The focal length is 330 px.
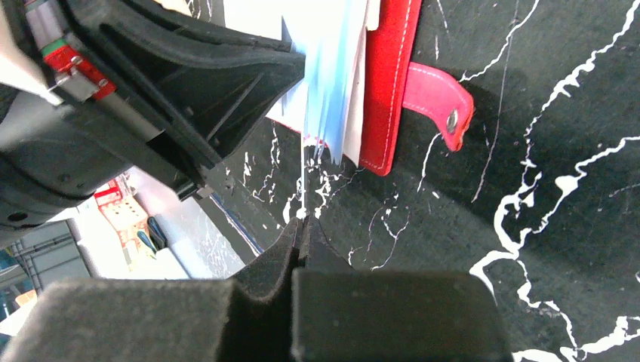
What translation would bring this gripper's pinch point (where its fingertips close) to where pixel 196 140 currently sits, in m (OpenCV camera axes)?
(-0.052, -0.039, 0.008)

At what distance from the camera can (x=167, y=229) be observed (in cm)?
70.3

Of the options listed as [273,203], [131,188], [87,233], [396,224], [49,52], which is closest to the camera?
[49,52]

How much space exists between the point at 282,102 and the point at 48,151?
5.26 inches

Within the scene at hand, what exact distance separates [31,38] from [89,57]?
0.019 m

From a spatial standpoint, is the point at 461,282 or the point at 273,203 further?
the point at 273,203

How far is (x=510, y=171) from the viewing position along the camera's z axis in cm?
13.9

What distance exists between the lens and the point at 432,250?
0.185 meters

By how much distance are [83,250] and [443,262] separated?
2.810 metres

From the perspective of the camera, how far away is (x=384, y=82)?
0.541ft

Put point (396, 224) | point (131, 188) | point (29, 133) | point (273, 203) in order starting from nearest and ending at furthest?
point (29, 133)
point (396, 224)
point (273, 203)
point (131, 188)

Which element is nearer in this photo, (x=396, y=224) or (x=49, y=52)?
(x=49, y=52)

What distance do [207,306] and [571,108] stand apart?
0.448 feet

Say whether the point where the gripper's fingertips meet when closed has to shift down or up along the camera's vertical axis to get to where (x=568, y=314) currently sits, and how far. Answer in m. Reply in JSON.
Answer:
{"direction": "down", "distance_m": 0.039}

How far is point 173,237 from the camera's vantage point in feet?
2.222

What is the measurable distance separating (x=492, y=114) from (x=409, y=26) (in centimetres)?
5.4

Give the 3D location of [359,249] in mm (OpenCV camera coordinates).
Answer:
(28, 46, 233)

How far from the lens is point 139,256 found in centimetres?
81.6

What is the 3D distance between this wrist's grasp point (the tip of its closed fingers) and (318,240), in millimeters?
39

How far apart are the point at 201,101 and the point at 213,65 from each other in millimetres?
26

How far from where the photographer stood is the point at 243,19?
23.1 centimetres

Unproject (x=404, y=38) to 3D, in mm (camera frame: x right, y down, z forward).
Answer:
(39, -67, 150)

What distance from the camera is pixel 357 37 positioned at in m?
0.154

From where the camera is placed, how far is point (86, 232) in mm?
2373

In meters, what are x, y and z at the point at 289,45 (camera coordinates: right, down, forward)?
(-0.018, -0.078, 0.184)

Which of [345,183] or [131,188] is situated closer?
[345,183]

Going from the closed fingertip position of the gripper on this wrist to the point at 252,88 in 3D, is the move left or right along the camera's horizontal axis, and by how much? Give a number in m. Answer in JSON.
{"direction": "left", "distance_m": 0.028}
